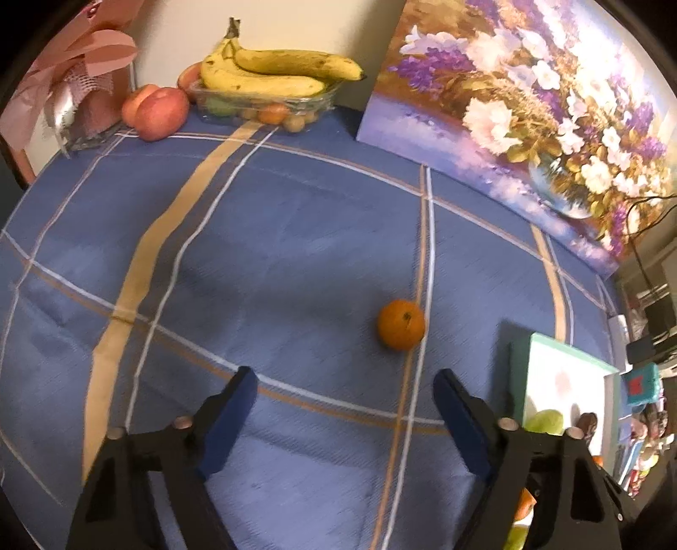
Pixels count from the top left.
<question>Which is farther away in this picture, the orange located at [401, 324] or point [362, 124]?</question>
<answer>point [362, 124]</answer>
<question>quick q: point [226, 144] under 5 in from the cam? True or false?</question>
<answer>false</answer>
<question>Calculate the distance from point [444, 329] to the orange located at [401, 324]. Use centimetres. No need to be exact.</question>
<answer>around 6 cm</answer>
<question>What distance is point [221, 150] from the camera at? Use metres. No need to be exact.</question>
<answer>around 0.23 m</answer>
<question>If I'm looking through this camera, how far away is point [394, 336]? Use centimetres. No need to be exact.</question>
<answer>around 17 cm</answer>
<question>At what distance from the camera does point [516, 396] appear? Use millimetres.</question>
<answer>around 178 mm</answer>
